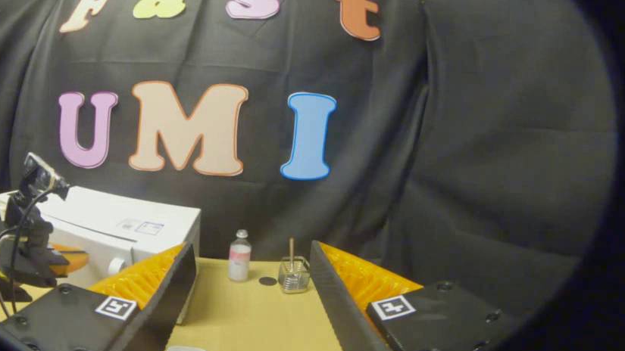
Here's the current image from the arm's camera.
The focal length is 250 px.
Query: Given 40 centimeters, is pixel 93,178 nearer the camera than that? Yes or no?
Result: no
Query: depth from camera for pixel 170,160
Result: about 66.1 centimeters
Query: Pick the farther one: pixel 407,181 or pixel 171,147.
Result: pixel 407,181
